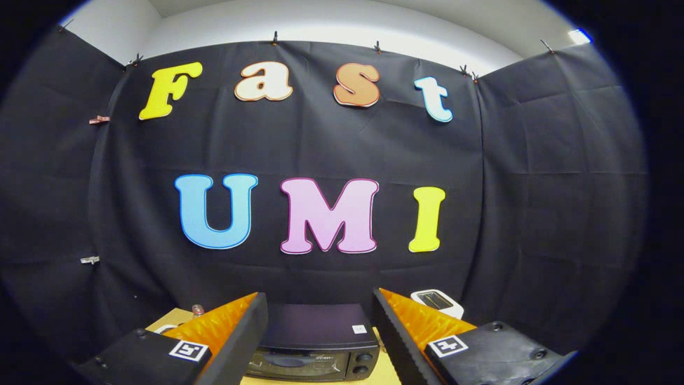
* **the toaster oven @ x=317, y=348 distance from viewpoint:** 36.5 cm
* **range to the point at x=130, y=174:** 65.4 cm
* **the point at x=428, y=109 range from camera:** 98.1 cm
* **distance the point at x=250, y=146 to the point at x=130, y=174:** 56.0 cm
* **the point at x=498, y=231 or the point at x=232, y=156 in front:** the point at x=232, y=156
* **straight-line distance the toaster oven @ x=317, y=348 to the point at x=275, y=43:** 132.3 cm
